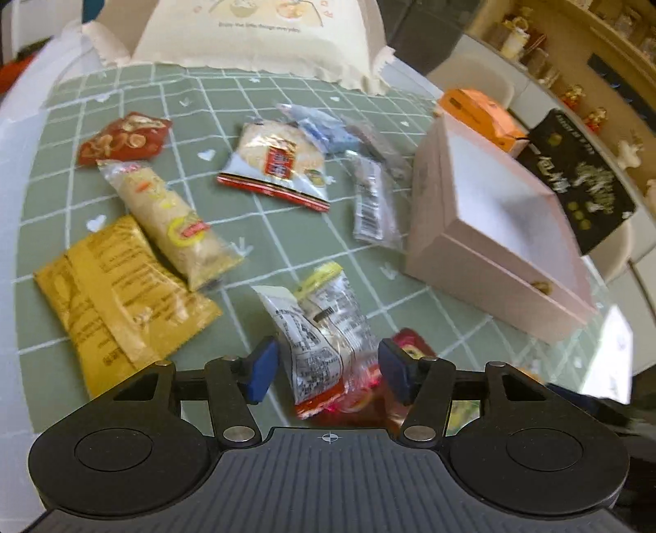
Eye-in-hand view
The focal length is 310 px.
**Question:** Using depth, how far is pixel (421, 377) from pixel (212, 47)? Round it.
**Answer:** 44 centimeters

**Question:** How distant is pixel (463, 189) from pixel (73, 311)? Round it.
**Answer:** 38 centimeters

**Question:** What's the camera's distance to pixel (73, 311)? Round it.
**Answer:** 11 centimeters

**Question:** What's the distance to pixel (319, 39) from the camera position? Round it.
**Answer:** 35 centimeters

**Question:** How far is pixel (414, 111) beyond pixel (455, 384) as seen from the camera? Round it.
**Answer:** 35 centimeters

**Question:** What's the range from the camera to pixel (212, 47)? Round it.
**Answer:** 31 centimeters

